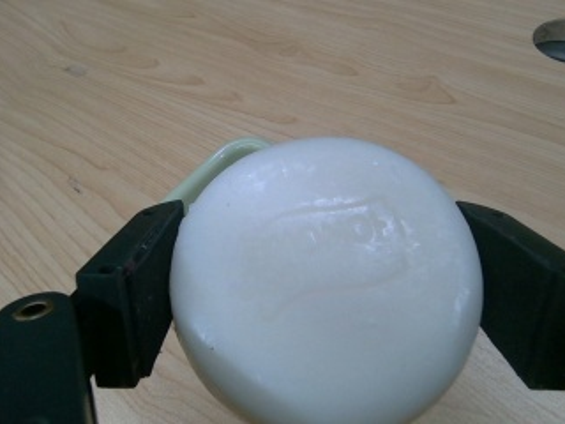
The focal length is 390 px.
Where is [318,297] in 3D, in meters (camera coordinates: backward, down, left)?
(-0.070, 0.016, -0.007)

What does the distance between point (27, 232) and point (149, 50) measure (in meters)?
0.173

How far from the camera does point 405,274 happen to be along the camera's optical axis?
0.234 ft

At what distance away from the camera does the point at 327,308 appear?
6.9 centimetres

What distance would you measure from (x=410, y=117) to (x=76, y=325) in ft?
0.728

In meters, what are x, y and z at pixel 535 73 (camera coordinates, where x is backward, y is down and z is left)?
(-0.241, -0.088, -0.161)

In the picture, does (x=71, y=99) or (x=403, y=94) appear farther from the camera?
(x=71, y=99)

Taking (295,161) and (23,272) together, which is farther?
(23,272)

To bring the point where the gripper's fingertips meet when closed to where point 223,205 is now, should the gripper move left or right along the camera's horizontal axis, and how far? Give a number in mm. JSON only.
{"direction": "left", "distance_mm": 22}

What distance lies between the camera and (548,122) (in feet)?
0.720

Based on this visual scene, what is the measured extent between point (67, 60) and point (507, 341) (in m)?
0.371

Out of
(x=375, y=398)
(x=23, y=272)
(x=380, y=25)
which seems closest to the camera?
(x=375, y=398)

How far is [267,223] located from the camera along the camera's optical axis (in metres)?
0.076

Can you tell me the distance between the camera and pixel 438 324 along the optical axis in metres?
0.068

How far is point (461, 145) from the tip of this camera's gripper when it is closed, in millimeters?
149

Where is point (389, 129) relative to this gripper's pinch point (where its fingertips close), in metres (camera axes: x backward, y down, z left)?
(-0.121, -0.056, -0.055)

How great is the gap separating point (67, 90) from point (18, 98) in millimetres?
43

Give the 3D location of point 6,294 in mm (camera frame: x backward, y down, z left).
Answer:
(-210, 45, 152)

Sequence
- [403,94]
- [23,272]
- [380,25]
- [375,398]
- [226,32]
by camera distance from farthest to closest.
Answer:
[226,32], [380,25], [403,94], [23,272], [375,398]

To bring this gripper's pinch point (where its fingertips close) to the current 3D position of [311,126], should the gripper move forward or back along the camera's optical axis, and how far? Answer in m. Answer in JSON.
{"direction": "forward", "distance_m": 0.132}

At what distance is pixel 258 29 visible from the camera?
1.013 feet

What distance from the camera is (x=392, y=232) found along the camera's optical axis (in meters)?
0.074

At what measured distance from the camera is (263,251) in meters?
0.074

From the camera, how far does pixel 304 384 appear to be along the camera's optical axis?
6.5 cm

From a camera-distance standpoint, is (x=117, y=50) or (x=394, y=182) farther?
(x=117, y=50)

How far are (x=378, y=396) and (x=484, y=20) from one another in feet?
0.987
